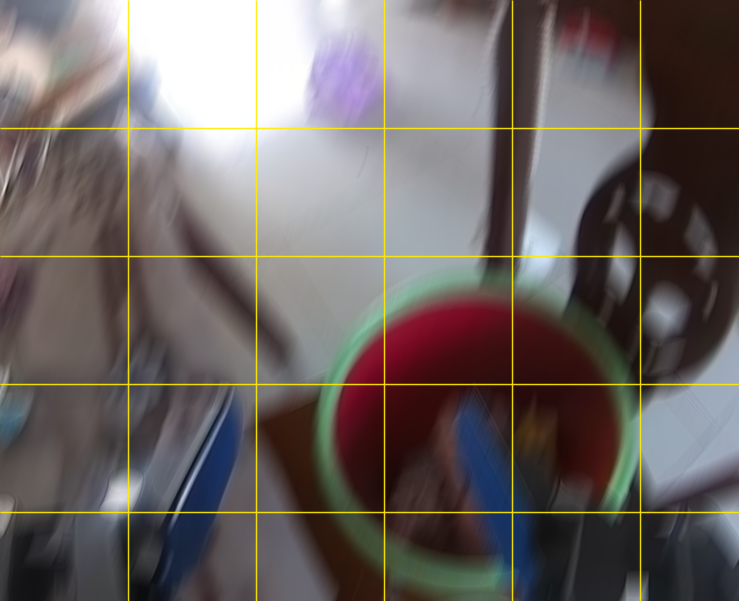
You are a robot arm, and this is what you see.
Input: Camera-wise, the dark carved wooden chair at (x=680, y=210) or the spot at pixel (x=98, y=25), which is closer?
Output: dark carved wooden chair at (x=680, y=210)
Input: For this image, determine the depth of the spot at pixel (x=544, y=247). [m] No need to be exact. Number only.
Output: 1.17
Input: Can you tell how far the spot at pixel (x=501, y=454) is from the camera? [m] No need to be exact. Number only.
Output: 0.09
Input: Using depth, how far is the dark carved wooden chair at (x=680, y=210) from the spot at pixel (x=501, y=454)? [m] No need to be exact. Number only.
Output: 0.26
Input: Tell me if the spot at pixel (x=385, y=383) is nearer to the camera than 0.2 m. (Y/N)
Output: N.
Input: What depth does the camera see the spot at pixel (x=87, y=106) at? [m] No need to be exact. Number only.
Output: 1.59
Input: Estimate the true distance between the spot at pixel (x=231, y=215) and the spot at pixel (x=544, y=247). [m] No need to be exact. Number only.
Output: 1.03
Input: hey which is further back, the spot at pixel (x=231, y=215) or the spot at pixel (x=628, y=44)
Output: spot at pixel (x=231, y=215)
